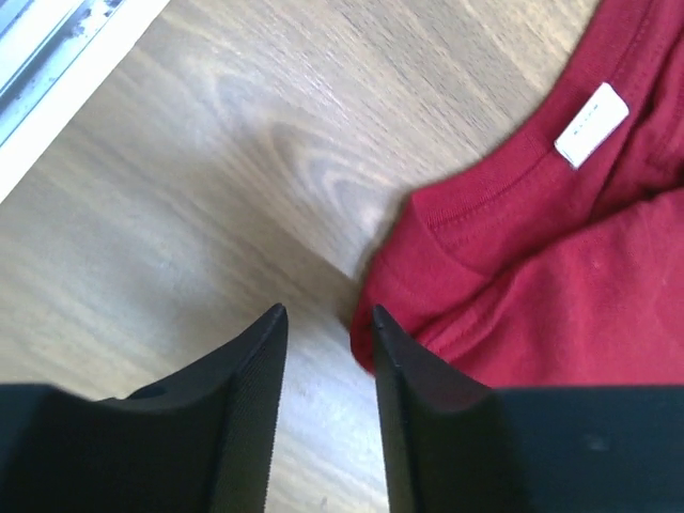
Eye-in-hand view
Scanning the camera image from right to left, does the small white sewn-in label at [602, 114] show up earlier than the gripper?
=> yes
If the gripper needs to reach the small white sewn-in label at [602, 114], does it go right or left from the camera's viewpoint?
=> right
